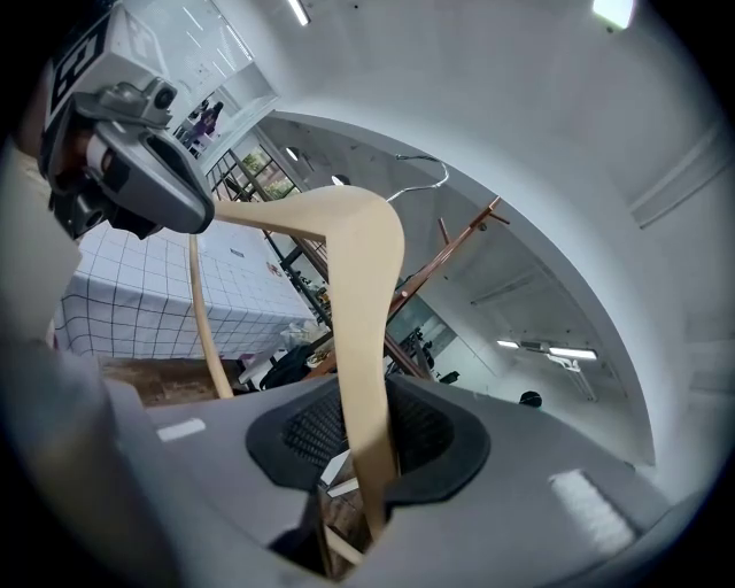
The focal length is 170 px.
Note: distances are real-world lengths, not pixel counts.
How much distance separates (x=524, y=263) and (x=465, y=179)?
265.6cm

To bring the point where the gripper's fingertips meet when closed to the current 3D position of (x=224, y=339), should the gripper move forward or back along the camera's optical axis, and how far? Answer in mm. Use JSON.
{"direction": "forward", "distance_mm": 411}

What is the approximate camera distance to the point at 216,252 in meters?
0.583

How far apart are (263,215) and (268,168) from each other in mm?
7738

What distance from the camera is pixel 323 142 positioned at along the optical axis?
4.009 meters

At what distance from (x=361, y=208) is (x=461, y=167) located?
1.394 metres

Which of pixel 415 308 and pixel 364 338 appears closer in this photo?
pixel 364 338

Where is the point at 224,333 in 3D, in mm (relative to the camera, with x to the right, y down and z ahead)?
(-521, 154, 500)

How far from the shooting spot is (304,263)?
8.037 meters

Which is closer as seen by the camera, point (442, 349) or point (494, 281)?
point (494, 281)

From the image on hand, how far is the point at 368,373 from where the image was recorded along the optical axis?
0.289ft

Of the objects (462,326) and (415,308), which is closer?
(462,326)

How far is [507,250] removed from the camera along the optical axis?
274.7 cm

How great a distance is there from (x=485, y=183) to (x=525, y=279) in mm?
3001

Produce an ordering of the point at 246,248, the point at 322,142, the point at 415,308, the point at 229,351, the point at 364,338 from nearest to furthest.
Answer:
the point at 364,338 → the point at 229,351 → the point at 246,248 → the point at 322,142 → the point at 415,308

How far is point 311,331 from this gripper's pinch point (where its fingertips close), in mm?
653

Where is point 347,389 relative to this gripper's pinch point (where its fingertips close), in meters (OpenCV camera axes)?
(-0.005, 0.001, -0.021)

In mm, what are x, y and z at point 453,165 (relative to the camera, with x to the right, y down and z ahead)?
(598, -903, 1021)

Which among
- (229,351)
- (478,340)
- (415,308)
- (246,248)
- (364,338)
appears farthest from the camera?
(415,308)

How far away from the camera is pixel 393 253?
4.17 inches

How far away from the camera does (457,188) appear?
1.155 m

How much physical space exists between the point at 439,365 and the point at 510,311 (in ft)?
9.551

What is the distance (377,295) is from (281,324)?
78.4cm

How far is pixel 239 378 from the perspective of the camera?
0.931 meters

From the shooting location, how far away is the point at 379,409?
0.275ft

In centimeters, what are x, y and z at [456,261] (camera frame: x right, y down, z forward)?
(243.5, -83.0, 455.7)

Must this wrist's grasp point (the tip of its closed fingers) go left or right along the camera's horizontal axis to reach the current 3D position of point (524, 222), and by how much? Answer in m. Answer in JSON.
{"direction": "right", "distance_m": 1.011}
